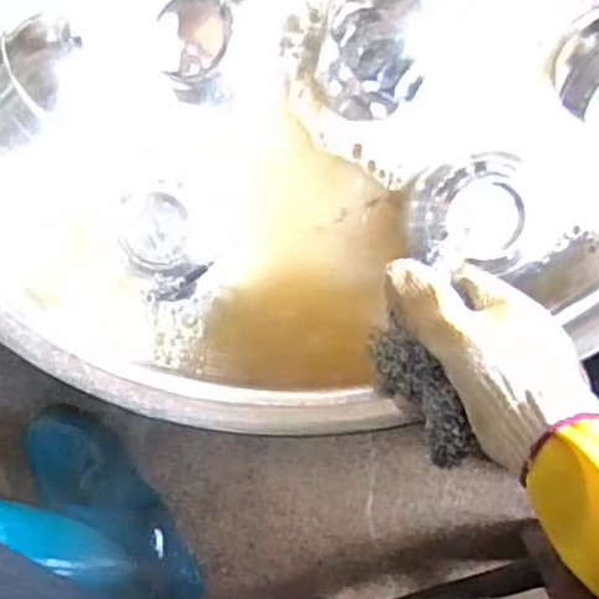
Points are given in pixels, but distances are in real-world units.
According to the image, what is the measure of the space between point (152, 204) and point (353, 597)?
0.405 m

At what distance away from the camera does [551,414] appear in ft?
1.285

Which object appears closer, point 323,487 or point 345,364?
point 345,364

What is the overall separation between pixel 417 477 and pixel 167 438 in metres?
0.239

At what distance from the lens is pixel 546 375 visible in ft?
1.359

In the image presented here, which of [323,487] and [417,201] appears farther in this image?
[323,487]

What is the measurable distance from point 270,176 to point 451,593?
0.372 m

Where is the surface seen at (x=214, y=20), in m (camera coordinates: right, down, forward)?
(-0.066, -0.200, 0.572)

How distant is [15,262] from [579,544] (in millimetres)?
446

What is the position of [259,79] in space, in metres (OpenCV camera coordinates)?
(-0.034, -0.164, 0.593)

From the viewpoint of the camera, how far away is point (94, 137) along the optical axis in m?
0.581

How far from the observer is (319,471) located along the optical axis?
0.697 m

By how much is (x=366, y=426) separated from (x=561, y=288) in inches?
6.71

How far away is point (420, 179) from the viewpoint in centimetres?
57.9

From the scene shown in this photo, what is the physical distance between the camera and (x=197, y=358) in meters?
0.575

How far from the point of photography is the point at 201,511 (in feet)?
2.289

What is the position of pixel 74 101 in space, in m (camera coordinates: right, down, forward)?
(-0.174, -0.148, 0.574)

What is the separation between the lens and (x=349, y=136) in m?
0.585

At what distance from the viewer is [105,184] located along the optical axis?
1.922ft

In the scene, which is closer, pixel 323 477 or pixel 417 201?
pixel 417 201

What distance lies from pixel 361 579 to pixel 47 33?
539 mm
